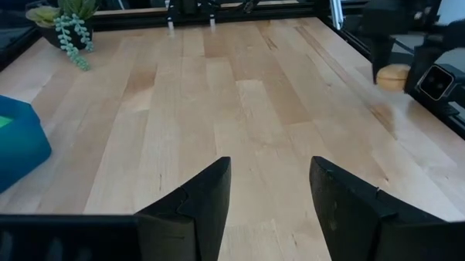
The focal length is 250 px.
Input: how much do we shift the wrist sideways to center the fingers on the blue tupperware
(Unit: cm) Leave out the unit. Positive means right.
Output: -25.9
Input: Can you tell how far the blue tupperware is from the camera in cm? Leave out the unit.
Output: 27.4
